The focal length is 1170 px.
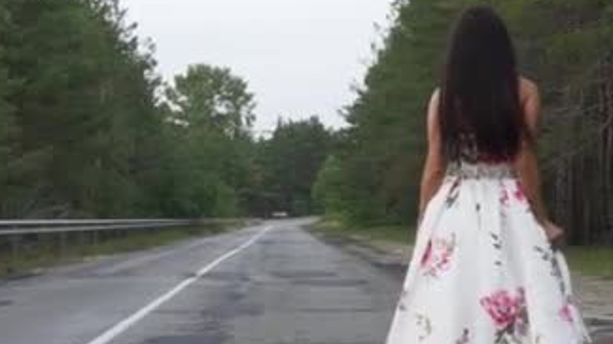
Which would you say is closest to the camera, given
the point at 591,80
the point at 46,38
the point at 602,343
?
the point at 602,343

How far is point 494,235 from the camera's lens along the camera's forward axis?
4.98 m

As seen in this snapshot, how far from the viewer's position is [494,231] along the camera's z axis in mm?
4984

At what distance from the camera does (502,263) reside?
16.2 ft

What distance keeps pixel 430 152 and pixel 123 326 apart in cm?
643

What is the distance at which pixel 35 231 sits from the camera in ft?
86.4

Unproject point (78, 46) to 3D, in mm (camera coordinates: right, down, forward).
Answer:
(-9670, -5338, 49453)

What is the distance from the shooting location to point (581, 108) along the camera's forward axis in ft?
98.3

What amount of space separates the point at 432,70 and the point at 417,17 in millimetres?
4645

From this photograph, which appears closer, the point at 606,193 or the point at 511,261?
the point at 511,261

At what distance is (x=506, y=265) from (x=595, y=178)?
36514 mm

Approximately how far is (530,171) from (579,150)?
2665 centimetres

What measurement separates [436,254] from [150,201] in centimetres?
7471

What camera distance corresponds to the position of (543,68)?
32.0 m

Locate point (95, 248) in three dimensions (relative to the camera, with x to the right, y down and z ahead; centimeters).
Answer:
(-641, 233, 3530)

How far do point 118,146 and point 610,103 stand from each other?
3675cm

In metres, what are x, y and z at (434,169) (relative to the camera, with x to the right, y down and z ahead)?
(0.56, -0.01, 5.16)

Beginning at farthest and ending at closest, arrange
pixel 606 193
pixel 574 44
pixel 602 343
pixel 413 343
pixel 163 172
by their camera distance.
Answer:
pixel 163 172 > pixel 606 193 > pixel 574 44 > pixel 602 343 > pixel 413 343

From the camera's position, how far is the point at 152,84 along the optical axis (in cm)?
7805

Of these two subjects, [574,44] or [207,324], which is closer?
[207,324]

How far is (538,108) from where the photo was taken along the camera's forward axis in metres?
5.08

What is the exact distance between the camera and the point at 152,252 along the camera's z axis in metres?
34.3

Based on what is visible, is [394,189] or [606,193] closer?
[606,193]
